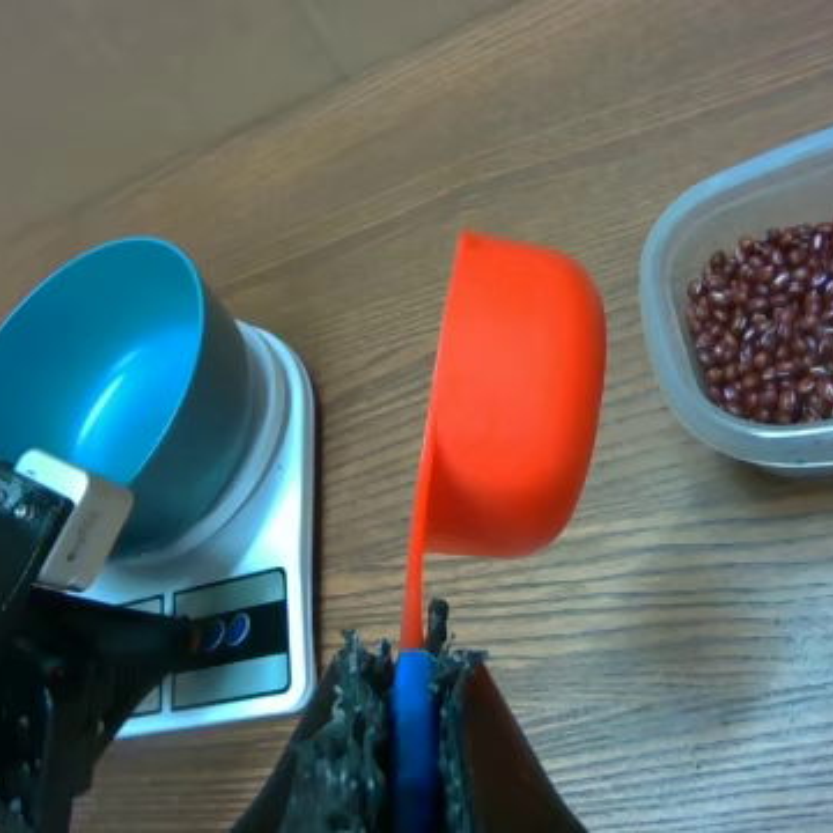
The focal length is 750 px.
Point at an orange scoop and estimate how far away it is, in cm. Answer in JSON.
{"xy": [521, 345], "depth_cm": 12.3}
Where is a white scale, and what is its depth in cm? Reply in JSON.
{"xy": [230, 579], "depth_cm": 35.9}
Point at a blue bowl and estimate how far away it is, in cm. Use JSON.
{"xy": [109, 385], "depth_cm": 42.7}
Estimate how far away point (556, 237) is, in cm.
39.4
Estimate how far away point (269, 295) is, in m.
0.476
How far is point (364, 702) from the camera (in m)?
0.075
